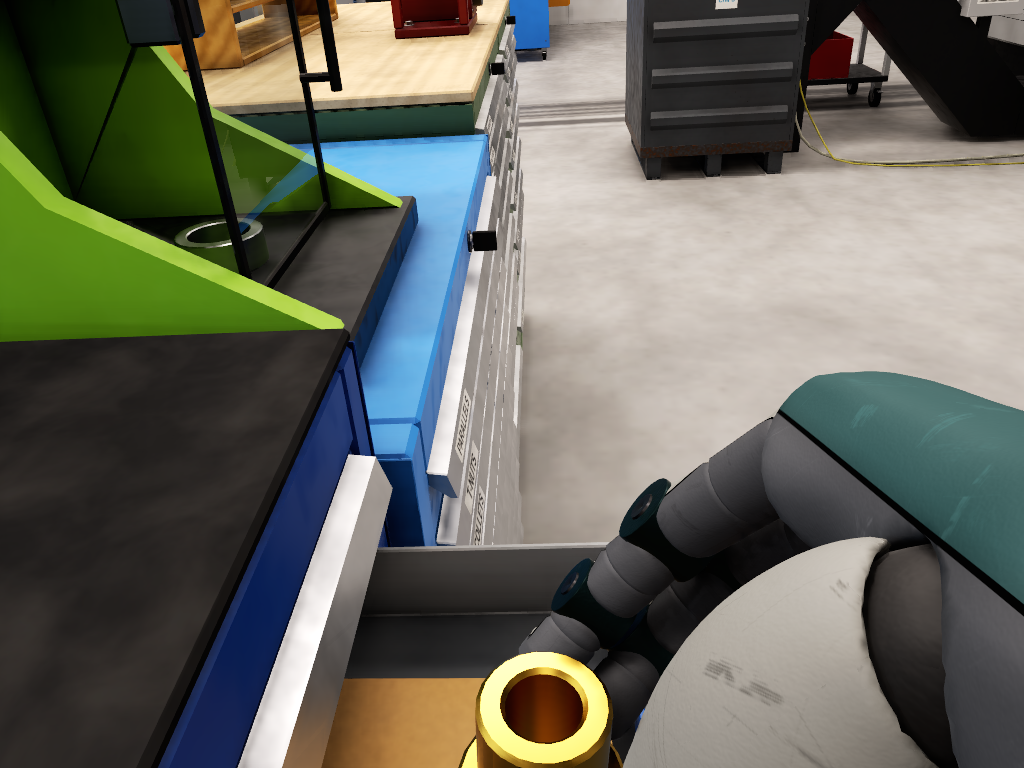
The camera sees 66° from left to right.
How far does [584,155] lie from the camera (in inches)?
198.59

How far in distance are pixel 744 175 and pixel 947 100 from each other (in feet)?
4.441

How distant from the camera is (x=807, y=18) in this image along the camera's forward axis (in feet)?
13.262

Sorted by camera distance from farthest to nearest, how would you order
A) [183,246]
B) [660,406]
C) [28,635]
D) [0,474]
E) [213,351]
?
[660,406], [183,246], [213,351], [0,474], [28,635]

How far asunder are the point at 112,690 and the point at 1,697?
0.031m

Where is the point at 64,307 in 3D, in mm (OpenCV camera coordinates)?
(-302, -52, 528)

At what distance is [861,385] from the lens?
0.113 m

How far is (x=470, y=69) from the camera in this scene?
1.283m

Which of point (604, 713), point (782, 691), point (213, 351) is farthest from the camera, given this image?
point (213, 351)

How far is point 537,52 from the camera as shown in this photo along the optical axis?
8978mm

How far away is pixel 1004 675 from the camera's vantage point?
61 millimetres

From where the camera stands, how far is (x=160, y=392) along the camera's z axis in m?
0.362

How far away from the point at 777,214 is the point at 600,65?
475.0 centimetres

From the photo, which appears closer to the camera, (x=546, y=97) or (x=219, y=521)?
(x=219, y=521)

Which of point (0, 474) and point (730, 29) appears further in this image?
point (730, 29)

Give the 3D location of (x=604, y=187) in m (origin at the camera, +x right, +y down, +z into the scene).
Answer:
(0.523, -1.112, 4.434)

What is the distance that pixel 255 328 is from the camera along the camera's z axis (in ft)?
1.746

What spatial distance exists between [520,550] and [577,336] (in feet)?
8.160

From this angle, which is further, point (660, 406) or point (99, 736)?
point (660, 406)

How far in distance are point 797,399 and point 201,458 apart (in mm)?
256

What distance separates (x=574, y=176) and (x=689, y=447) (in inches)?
109.71

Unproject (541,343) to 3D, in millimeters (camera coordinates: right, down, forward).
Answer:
(108, -148, 2860)

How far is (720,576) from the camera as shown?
6.77 inches
